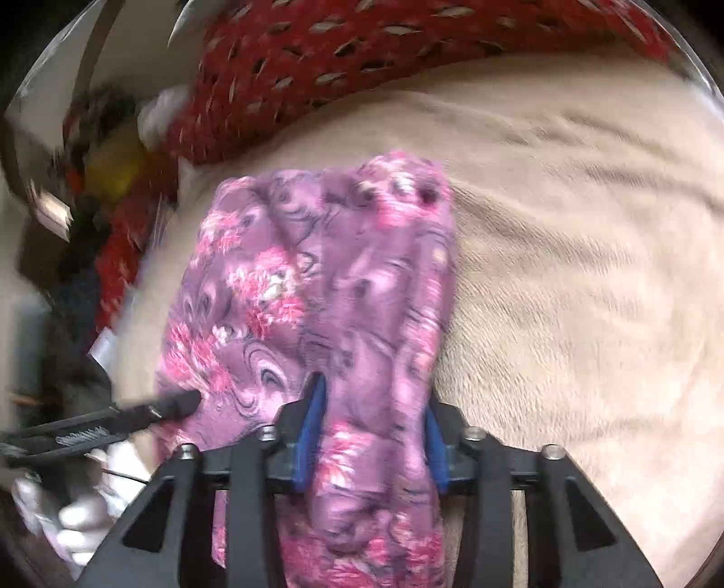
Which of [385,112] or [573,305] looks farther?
[385,112]

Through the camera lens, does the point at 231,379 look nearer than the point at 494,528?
No

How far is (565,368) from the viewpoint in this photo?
97 mm

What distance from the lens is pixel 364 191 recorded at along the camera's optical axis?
13.7 cm

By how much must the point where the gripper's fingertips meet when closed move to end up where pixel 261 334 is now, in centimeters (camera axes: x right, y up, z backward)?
(-5.6, 2.2, -0.9)

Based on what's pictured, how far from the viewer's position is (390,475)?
8.5cm

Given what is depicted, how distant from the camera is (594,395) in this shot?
85 mm

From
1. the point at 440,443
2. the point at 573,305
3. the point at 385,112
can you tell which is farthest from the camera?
the point at 385,112

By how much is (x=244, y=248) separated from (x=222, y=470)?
0.15m

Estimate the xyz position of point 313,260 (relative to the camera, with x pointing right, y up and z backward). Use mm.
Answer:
(-27, 25, -141)

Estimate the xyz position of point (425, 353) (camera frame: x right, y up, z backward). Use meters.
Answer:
(0.023, -0.017, -0.103)

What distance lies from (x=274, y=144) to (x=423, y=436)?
450mm

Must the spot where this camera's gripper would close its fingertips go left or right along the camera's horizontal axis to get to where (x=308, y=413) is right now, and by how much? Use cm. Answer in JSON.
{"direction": "left", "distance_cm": 2.1}

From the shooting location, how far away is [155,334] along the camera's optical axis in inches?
12.75

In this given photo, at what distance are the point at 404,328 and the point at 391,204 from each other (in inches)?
2.42

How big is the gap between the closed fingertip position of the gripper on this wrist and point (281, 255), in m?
0.09

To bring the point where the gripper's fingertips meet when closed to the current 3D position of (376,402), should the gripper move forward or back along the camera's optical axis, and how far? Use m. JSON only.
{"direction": "back", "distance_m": 0.031}

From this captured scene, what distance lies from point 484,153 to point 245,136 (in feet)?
1.73

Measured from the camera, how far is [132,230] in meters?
0.68

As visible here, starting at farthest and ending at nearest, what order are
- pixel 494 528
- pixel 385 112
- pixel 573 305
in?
pixel 385 112 → pixel 573 305 → pixel 494 528

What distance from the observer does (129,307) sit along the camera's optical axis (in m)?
0.49

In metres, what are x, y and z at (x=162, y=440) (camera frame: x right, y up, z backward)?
(-0.152, -0.099, -0.148)

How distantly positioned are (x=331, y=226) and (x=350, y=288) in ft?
0.14

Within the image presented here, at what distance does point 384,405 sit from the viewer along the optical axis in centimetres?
9.7

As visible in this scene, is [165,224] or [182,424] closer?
[182,424]

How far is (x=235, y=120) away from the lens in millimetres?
424

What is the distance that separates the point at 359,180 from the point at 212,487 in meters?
0.16
